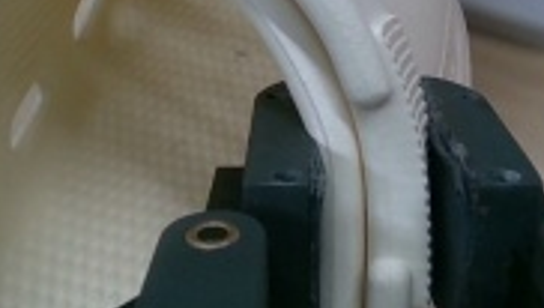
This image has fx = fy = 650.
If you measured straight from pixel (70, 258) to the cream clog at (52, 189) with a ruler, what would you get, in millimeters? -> They're about 19 mm apart.
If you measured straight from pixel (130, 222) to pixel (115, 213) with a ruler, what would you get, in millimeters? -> They're about 5 mm apart.
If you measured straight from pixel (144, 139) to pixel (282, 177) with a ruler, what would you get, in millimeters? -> They're about 114 mm apart.
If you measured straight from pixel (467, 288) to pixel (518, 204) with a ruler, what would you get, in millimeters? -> They're about 12 mm apart.
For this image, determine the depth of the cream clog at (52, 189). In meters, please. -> Roughly 0.179 m.
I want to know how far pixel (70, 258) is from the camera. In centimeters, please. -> Looks like 17.7 cm.
